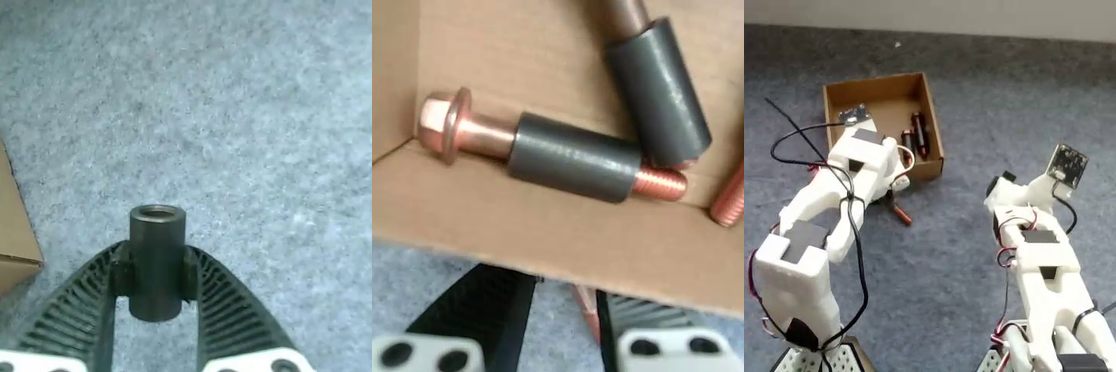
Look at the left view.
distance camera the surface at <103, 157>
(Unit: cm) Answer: 19.9 cm
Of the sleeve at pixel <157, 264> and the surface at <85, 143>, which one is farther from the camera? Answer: The surface at <85, 143>
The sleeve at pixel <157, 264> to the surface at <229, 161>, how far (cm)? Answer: 8.0 cm
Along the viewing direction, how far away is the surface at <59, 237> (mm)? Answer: 193 mm
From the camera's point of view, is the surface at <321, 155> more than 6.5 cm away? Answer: Yes
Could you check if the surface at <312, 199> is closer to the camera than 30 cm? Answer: Yes
